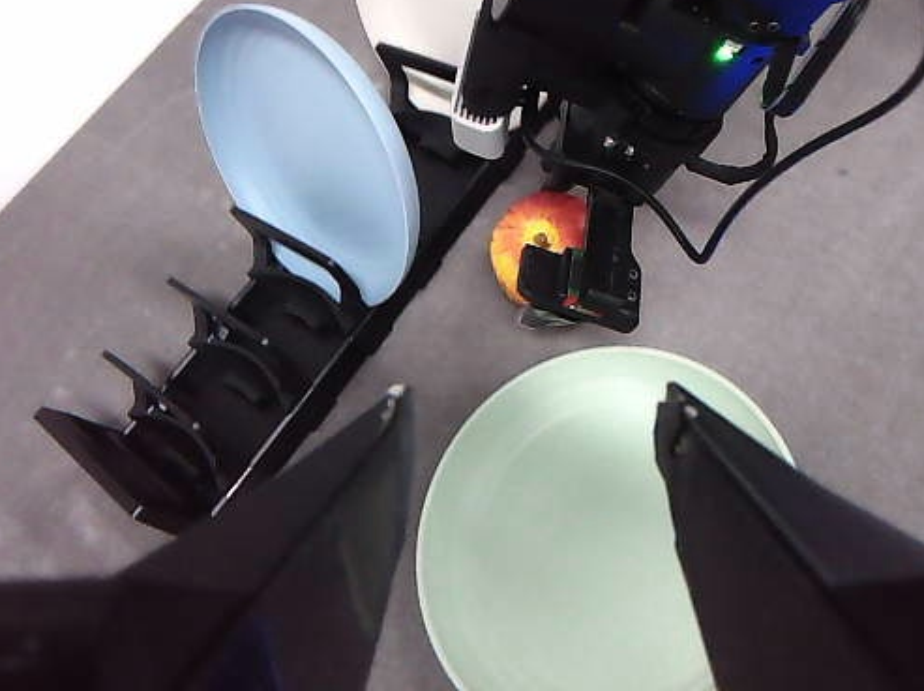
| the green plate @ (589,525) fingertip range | 35.1 cm |
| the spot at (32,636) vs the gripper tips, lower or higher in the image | lower |
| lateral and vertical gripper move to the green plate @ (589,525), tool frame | right by 2.8 cm; down by 23.1 cm |
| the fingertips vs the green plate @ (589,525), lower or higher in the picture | higher |
